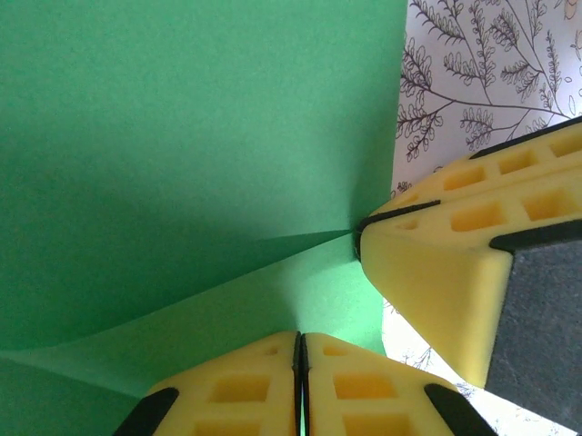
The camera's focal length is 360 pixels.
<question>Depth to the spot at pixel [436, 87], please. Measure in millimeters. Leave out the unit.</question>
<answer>102</answer>
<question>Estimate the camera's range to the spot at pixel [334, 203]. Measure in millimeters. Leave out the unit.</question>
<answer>91</answer>
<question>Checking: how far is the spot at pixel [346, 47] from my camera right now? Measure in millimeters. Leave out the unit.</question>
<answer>82</answer>
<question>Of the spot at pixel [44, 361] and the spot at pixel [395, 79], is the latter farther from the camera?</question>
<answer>yes</answer>
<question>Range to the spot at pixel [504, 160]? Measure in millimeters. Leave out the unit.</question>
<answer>88</answer>
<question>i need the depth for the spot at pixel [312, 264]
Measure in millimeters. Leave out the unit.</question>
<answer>91</answer>
